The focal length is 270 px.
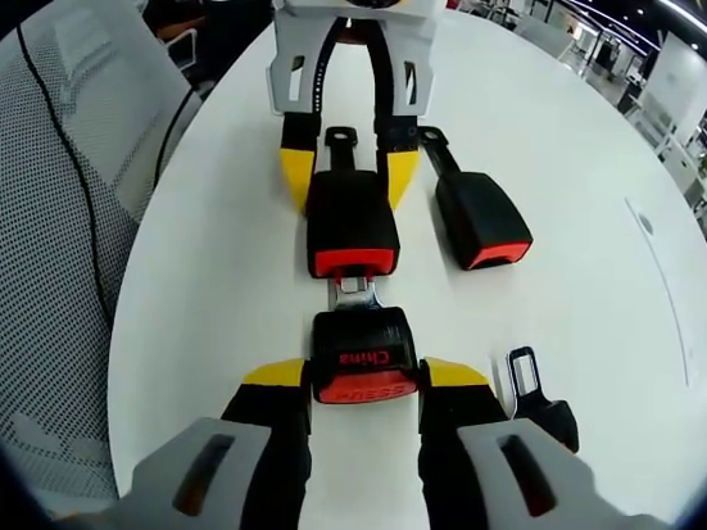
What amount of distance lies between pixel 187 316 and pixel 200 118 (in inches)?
9.45

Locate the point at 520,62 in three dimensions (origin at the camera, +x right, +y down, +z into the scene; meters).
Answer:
(0.457, -0.541, 0.478)

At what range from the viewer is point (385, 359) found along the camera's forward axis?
0.392 feet

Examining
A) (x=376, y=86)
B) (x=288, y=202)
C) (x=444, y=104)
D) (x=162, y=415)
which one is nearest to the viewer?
(x=162, y=415)

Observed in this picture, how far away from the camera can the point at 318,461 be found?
11.3cm

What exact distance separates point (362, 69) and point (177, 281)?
14.56 inches

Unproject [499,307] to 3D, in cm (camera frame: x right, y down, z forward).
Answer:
(9.7, 3.0, 16.2)

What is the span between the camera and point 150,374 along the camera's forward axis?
0.122 m

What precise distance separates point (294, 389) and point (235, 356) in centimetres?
7.0

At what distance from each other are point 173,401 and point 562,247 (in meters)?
0.315

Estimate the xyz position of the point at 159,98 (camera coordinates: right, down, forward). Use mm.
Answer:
(-232, -192, 215)

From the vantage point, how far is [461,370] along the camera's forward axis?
9.6cm

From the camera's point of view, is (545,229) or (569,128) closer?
(545,229)

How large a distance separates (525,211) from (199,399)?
28.5 cm

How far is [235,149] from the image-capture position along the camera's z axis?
220 mm

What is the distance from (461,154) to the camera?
237 millimetres

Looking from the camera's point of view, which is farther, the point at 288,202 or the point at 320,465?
the point at 288,202

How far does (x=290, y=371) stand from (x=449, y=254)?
13.1 cm

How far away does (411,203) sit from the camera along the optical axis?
200 mm

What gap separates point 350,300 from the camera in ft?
0.487

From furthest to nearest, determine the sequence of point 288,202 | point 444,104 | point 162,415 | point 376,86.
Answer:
point 444,104 → point 288,202 → point 376,86 → point 162,415

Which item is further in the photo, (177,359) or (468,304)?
(468,304)

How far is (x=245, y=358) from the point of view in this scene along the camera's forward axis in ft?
0.448
